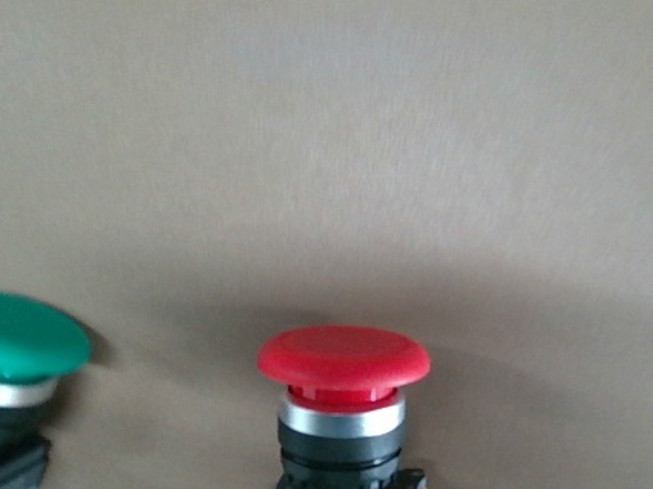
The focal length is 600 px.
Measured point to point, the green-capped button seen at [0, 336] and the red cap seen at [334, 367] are 8.3 cm apart.
